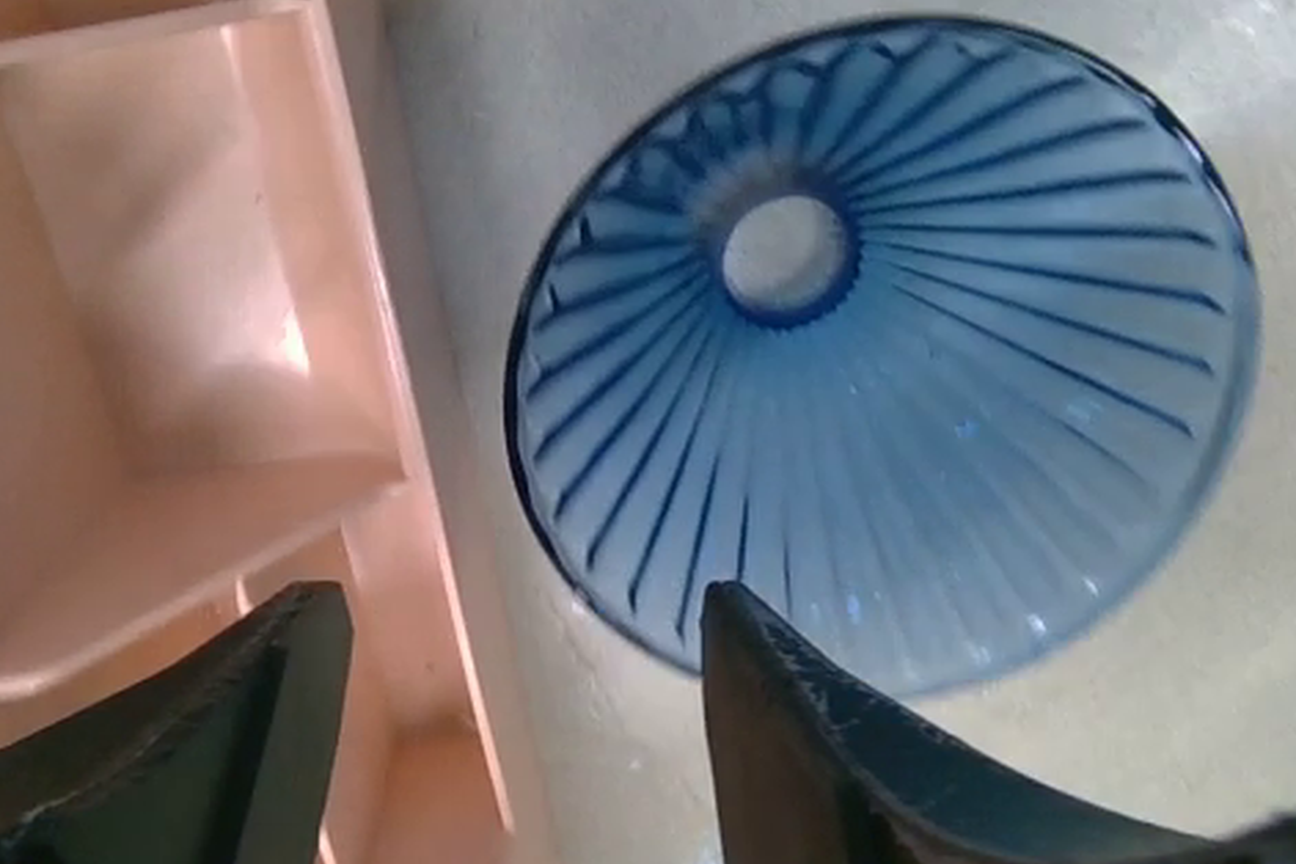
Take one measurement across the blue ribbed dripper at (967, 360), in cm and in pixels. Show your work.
Actual size ≈ 9.4 cm
Endpoints: (517, 312), (1251, 391)
Apparent size = √((1251 - 517)² + (391 - 312)²) = 738 px
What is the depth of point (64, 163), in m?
0.179
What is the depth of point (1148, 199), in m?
0.131
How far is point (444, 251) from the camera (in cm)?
21.2
